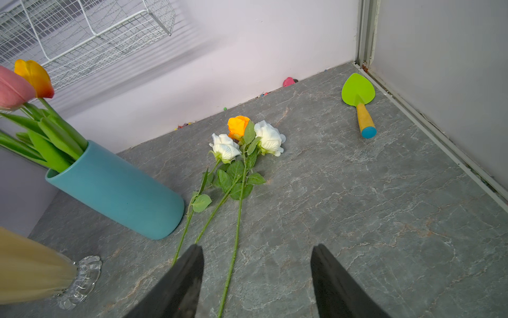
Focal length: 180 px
A puck slides from the teal vase horizontally toward the right border of the image. Will it go over the image's central vertical line?
Yes

If this photo were flipped vertically, would the teal vase appear on the right or left side of the gripper?
Left

